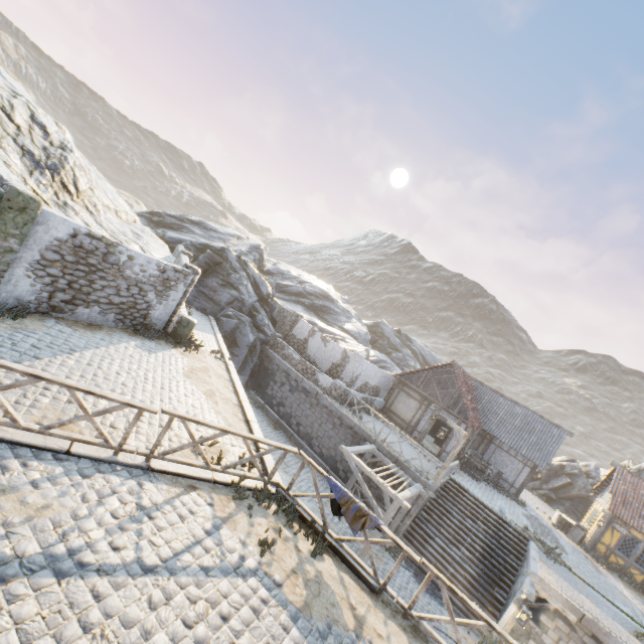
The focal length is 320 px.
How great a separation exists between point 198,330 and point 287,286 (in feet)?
55.9

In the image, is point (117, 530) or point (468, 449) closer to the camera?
point (117, 530)

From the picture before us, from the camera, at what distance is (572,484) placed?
28391mm

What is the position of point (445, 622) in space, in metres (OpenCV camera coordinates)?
(2.45, 5.98, 6.41)

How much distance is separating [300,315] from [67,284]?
1535cm

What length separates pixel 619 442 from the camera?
2958 inches

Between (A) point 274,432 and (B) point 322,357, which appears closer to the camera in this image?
(A) point 274,432

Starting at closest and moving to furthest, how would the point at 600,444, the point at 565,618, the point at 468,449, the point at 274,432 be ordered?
1. the point at 565,618
2. the point at 274,432
3. the point at 468,449
4. the point at 600,444

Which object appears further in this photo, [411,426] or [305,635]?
[411,426]

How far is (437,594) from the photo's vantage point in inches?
538

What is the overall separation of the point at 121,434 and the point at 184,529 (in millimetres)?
2640

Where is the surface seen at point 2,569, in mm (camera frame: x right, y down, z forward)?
(-3829, 2961, 3859)

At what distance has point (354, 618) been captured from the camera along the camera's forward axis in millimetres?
6008

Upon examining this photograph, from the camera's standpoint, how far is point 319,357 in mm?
22062

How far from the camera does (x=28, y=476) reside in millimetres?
5055

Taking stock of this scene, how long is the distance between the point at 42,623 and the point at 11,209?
8.87m

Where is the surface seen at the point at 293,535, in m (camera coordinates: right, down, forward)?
(-0.63, 4.72, 7.11)

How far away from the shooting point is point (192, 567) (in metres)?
5.18

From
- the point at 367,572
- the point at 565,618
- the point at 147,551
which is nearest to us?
the point at 147,551

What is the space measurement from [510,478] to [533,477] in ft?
34.2

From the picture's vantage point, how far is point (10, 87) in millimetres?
15664

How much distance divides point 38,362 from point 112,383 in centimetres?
162

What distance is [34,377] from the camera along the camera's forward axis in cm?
537
